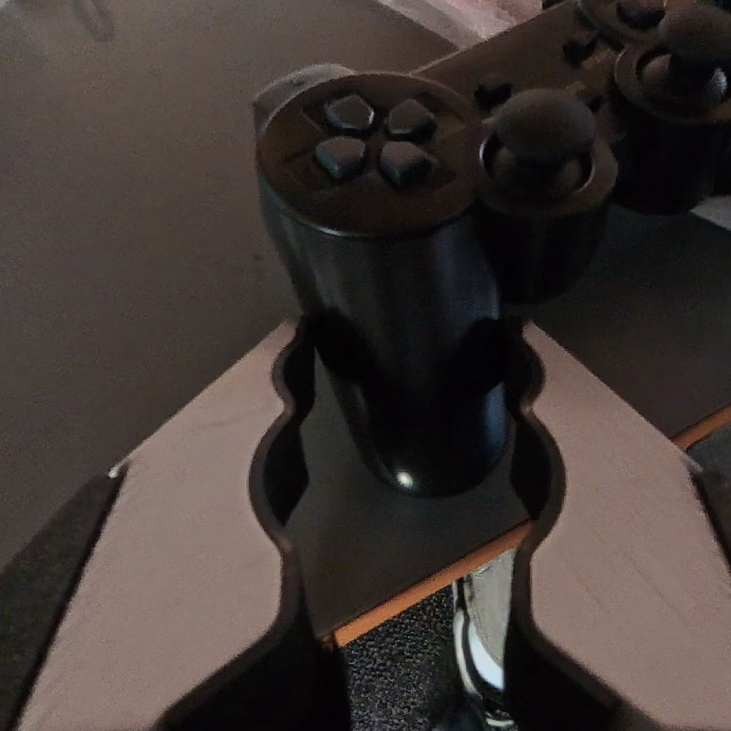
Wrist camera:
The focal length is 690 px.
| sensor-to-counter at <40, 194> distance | 19.1 centimetres |
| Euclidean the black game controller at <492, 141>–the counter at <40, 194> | 12.4 centimetres |
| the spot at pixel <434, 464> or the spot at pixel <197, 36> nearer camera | the spot at pixel <434, 464> |
